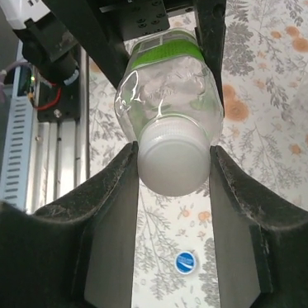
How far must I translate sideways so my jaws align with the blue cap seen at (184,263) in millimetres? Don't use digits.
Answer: Right: eight millimetres.
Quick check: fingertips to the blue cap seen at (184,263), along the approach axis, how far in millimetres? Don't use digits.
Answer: Forty-one millimetres.
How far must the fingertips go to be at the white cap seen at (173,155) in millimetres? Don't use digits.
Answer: Sixteen millimetres.
